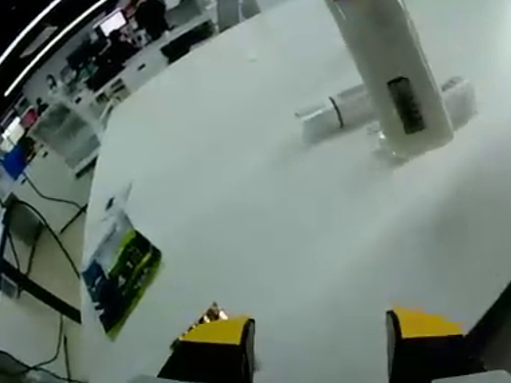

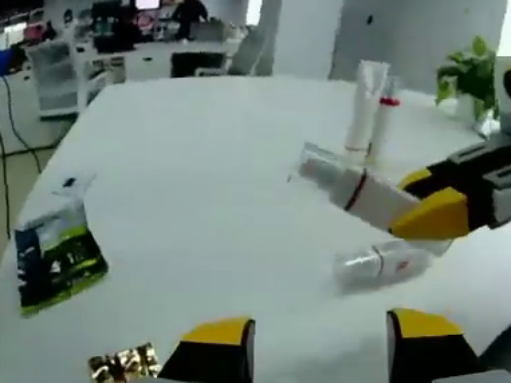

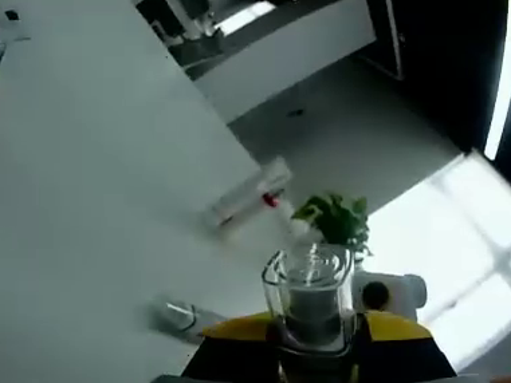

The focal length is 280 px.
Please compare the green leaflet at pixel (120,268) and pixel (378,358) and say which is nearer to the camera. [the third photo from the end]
pixel (378,358)
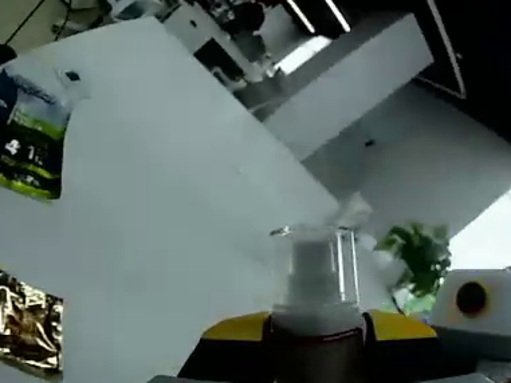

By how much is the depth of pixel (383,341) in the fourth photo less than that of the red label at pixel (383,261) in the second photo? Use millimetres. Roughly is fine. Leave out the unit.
177
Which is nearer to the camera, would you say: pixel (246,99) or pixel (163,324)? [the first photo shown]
pixel (163,324)
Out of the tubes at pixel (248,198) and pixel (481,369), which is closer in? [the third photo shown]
tubes at pixel (248,198)
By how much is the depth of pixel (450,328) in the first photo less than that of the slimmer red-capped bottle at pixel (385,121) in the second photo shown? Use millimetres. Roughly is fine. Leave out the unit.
356
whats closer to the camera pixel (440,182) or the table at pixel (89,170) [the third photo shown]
table at pixel (89,170)
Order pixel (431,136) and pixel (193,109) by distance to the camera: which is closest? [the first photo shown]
pixel (431,136)
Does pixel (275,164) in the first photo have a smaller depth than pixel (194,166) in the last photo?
yes
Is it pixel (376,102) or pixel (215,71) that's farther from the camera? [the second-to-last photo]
pixel (376,102)
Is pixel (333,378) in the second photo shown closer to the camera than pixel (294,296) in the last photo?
no
